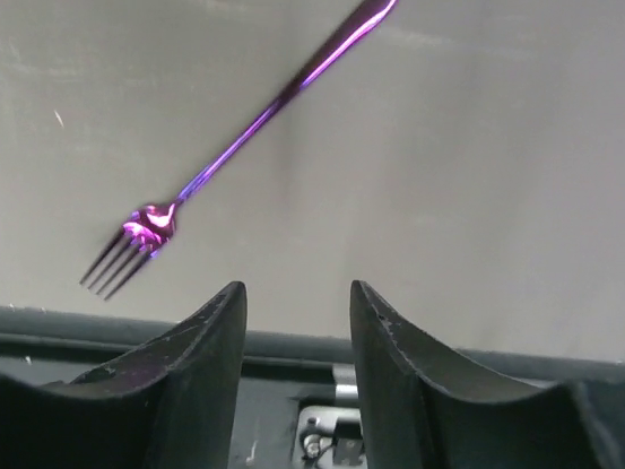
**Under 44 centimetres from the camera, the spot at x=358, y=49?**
Yes

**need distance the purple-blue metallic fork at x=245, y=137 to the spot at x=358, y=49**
6.9 centimetres

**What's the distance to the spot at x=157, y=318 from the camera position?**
27.6 centimetres

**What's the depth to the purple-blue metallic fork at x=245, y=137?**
22.3 centimetres

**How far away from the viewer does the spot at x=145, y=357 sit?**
8.3 centimetres

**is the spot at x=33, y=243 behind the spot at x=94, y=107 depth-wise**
Yes

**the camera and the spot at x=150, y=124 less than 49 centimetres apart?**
Yes

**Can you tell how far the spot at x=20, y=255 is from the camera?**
25.3 centimetres

